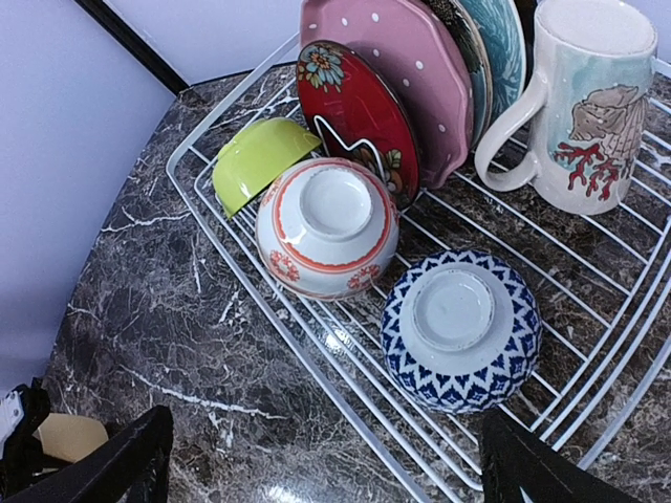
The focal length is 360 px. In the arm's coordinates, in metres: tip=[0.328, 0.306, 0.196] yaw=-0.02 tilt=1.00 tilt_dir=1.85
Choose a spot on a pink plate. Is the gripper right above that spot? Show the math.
Pink plate: pixel (402, 39)
Going straight down, the gripper lands at: (431, 424)
Error right in the image ≈ 0.042 m, ignoring height (the point only appears left of the landing spot because of the viewpoint)
Error up in the image ≈ 0.236 m
Image right, in the arm's axes = (cos(yaw), sin(yaw)) = (cos(-0.02), sin(-0.02)) = (1.000, -0.020)
Image up, in the arm's axes = (-sin(yaw), cos(yaw)) = (0.020, 1.000)
Move = error right · image right + error up · image up = 0.042 · (1.000, -0.020) + 0.236 · (0.020, 1.000) = (0.047, 0.235) m
New position = tip + move = (0.328, 0.306) + (0.047, 0.235) = (0.375, 0.541) m
Length of the move = √(0.047² + 0.235²) = 0.240 m
Lined up (within 0.02 m)? 0.240 ≥ 0.02, so no
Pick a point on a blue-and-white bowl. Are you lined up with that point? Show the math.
Blue-and-white bowl: pixel (459, 314)
Going straight down, the gripper lands at: (431, 424)
Error right in the image ≈ 0.035 m
Error up in the image ≈ 0.060 m
Image right, in the arm's axes = (cos(yaw), sin(yaw)) = (cos(-0.02), sin(-0.02)) = (1.000, -0.020)
Image up, in the arm's axes = (-sin(yaw), cos(yaw)) = (0.020, 1.000)
Move = error right · image right + error up · image up = 0.035 · (1.000, -0.020) + 0.060 · (0.020, 1.000) = (0.036, 0.059) m
New position = tip + move = (0.328, 0.306) + (0.036, 0.059) = (0.364, 0.365) m
Length of the move = √(0.036² + 0.059²) = 0.069 m
Lined up (within 0.02 m)? 0.069 ≥ 0.02, so no
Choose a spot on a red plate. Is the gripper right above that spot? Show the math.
Red plate: pixel (341, 89)
Going straight down, the gripper lands at: (431, 424)
Error right in the image ≈ -0.020 m
Error up in the image ≈ 0.252 m
Image right, in the arm's axes = (cos(yaw), sin(yaw)) = (cos(-0.02), sin(-0.02)) = (1.000, -0.020)
Image up, in the arm's axes = (-sin(yaw), cos(yaw)) = (0.020, 1.000)
Move = error right · image right + error up · image up = -0.020 · (1.000, -0.020) + 0.252 · (0.020, 1.000) = (-0.015, 0.252) m
New position = tip + move = (0.328, 0.306) + (-0.015, 0.252) = (0.313, 0.558) m
Length of the move = √((-0.015)² + 0.252²) = 0.252 m
Lined up (within 0.02 m)? 0.252 ≥ 0.02, so no
